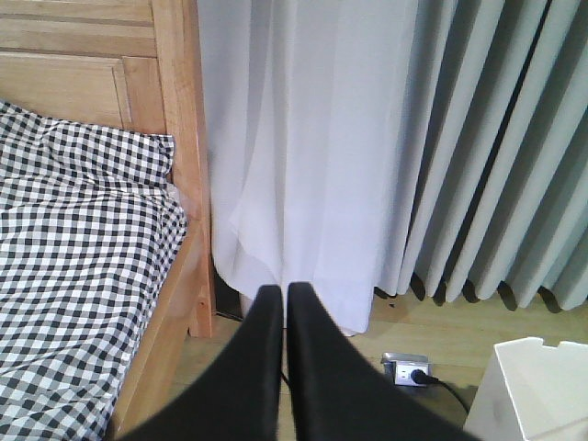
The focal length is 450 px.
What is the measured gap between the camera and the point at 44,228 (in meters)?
0.732

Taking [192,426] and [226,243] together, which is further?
[226,243]

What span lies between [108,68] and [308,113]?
15.35 inches

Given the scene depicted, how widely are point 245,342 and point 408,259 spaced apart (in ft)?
4.178

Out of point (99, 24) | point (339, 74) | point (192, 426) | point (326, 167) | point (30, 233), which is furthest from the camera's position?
point (326, 167)

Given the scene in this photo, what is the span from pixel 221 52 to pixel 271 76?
0.379 ft

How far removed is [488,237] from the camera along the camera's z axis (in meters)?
1.292

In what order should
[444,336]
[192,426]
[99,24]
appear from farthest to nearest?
[444,336] → [99,24] → [192,426]

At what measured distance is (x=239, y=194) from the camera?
1067 millimetres

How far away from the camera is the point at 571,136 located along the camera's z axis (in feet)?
3.572

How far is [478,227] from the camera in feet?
3.973

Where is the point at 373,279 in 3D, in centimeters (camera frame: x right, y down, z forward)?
(22.7, 20.0, 115.9)

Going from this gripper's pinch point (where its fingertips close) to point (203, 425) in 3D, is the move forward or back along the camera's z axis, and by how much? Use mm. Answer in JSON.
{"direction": "back", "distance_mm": 59}

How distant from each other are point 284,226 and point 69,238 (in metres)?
0.459

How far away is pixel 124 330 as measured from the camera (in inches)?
24.83

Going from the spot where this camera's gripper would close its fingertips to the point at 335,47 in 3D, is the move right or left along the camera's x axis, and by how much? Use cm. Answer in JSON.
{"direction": "right", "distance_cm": 10.2}

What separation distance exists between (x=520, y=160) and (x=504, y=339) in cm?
51.9

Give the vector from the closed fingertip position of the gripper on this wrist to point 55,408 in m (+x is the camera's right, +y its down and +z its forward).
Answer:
(-0.251, 0.198, 0.384)

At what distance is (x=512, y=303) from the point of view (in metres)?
1.422

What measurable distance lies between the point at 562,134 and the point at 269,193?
2.288 feet

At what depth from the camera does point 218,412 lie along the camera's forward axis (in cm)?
6.5

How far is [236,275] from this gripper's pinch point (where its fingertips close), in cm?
99.5

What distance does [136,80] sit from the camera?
856 mm

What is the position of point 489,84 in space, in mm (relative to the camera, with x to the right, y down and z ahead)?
(468, -265, 1048)

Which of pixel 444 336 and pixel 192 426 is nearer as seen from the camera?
pixel 192 426

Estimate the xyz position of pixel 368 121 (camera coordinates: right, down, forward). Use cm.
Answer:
(17.9, -16.8, 96.2)

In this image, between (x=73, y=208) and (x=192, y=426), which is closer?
(x=192, y=426)
